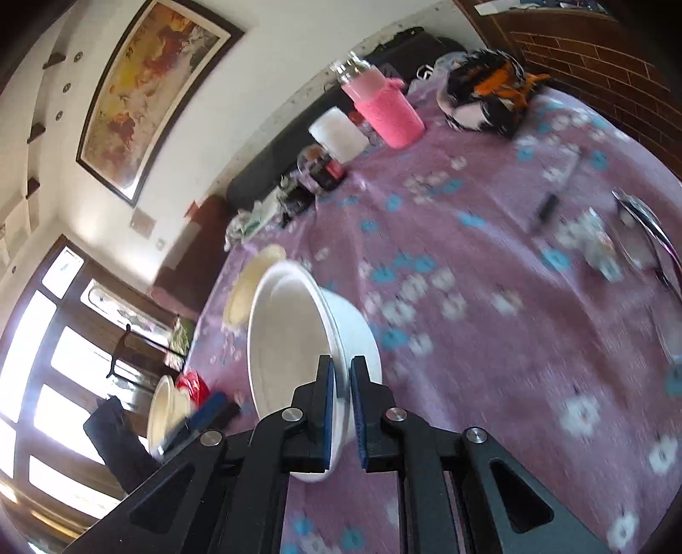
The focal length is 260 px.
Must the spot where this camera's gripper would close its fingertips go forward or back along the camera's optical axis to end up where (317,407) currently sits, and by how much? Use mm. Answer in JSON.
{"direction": "back", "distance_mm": 44}

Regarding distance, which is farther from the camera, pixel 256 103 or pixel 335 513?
pixel 256 103

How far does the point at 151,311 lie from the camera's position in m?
2.909

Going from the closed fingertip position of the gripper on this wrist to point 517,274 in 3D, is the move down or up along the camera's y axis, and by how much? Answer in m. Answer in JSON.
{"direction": "up", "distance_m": 0.051}

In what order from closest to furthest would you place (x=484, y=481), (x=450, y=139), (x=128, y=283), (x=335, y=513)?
(x=484, y=481) < (x=335, y=513) < (x=450, y=139) < (x=128, y=283)

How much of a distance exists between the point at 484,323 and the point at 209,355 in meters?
0.504

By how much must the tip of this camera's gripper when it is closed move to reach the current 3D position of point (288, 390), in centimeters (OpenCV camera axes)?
(-4.0, 4.3, 7.5)

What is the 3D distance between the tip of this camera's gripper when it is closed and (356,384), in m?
0.031

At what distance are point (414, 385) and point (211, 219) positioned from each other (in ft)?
6.457

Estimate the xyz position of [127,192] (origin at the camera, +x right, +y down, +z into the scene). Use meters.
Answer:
(-2.028, -0.985, 1.797)

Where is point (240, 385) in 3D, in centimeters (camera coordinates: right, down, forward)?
(-14.0, 13.5, 35.0)

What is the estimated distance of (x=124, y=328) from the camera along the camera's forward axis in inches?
98.20

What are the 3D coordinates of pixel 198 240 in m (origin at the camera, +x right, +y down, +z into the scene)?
(-0.951, -0.365, 1.610)

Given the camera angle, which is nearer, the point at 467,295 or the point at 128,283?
the point at 467,295

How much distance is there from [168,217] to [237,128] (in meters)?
1.173

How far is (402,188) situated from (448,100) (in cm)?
18.6

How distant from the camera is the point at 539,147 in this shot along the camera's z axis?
19.0cm

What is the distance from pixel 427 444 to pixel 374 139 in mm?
576

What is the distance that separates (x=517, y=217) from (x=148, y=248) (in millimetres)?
3206

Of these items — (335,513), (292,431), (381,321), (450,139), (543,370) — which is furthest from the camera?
(450,139)

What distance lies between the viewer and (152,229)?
2.181 meters

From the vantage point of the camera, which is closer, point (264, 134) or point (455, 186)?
point (455, 186)

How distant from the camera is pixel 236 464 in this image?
0.193 feet

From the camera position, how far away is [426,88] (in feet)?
1.537

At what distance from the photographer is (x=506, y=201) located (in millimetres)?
200

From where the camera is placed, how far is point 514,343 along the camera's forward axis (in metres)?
0.144

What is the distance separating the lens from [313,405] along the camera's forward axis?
0.087 meters
